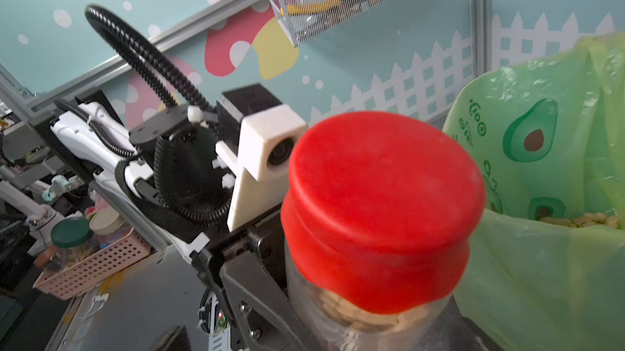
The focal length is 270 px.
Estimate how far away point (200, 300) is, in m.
0.578
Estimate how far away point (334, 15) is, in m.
0.500
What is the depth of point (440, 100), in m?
0.807
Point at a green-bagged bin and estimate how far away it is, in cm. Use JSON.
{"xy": [580, 128], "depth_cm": 27.0}
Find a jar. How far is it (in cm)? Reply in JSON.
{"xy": [74, 240], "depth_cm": 66.4}
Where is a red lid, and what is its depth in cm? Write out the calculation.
Position in the image: (382, 208)
Edges: (290, 184), (466, 238)
Size in the image = sqrt((466 - 290)^2 + (238 - 184)^2) = 184 px
Real size: about 5.1 cm
Distance = focal length * real size / size in the image = 270 * 5.1 / 184 = 7.5 cm
